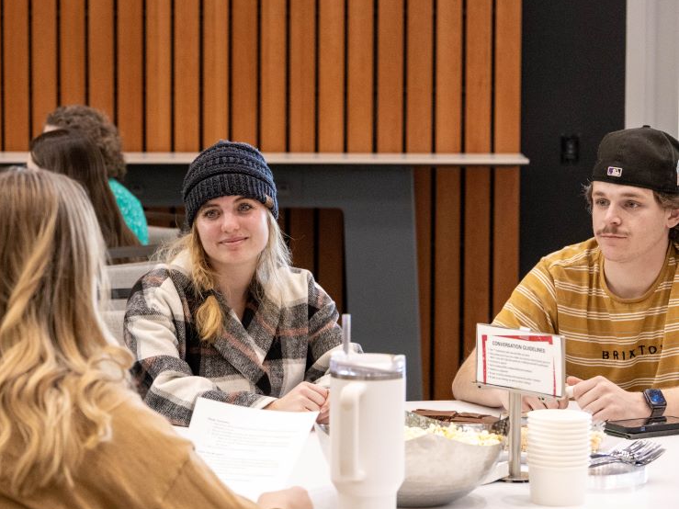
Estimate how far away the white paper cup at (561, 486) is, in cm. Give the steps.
Edges: (529, 486), (586, 486)
Physical span ≈ 10.2 cm
Span in pixels = 586 - 529 = 57 px
Focal length ≈ 1980 px
Distance = focal length * physical span / span in pixels = 1980 * 10.2 / 57 = 354.3 cm
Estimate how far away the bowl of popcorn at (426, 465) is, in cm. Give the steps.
Edges: (315, 425), (491, 475)
Physical span ≈ 32.4 cm
Span in pixels = sqrt((491 - 315)^2 + (475 - 425)^2) = 183 px
Distance = focal length * physical span / span in pixels = 1980 * 32.4 / 183 = 350.6 cm
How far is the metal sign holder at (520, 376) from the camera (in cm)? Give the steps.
Edges: (519, 329), (519, 481)
Physical span ≈ 28.3 cm
Span in pixels = 481 - 329 = 152 px
Distance = focal length * physical span / span in pixels = 1980 * 28.3 / 152 = 368.6 cm
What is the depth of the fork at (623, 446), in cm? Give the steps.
Edges: (593, 452), (664, 448)
Physical span ≈ 13.7 cm
Span in pixels = sqrt((664 - 593)^2 + (452 - 448)^2) = 71 px
Distance = focal length * physical span / span in pixels = 1980 * 13.7 / 71 = 382.1 cm
